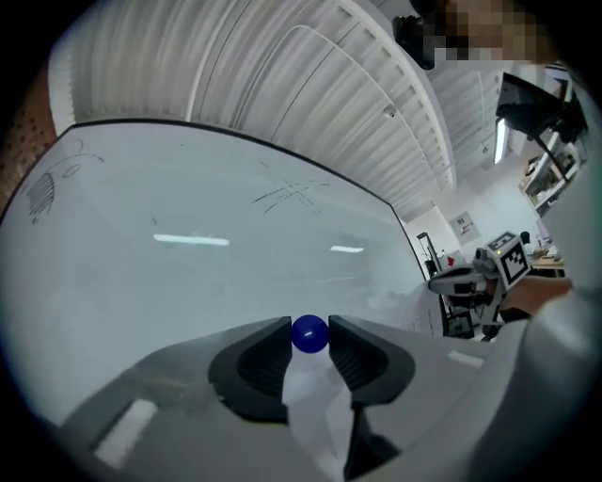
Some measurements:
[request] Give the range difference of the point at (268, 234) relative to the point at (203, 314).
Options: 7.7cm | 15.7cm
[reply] 7.7cm
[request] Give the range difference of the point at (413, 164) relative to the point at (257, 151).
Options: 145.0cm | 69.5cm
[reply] 145.0cm
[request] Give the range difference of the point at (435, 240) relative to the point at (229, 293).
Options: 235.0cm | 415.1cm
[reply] 235.0cm
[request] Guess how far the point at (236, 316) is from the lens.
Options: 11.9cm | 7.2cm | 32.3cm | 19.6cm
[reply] 11.9cm
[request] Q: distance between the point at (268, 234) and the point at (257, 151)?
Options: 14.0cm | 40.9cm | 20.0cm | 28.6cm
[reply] 20.0cm
